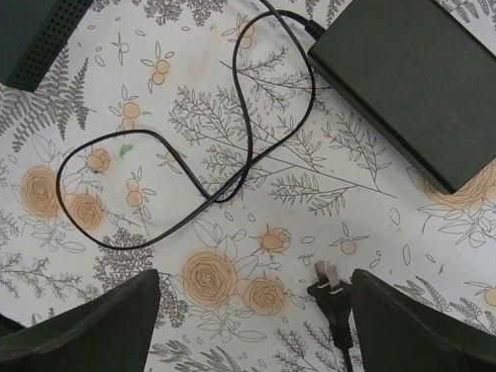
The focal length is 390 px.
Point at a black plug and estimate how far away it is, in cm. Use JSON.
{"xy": [331, 293], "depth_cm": 23.8}
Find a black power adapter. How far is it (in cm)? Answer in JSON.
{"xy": [401, 60], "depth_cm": 18.7}
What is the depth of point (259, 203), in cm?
25.3
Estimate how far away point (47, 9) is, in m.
0.243
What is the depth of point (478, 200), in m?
0.221
